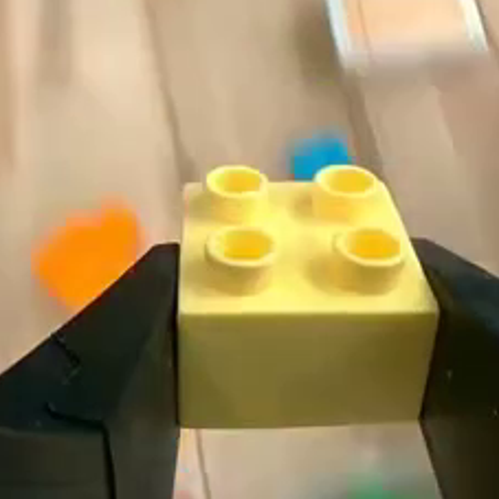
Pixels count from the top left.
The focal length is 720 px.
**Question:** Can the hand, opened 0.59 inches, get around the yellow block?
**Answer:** No

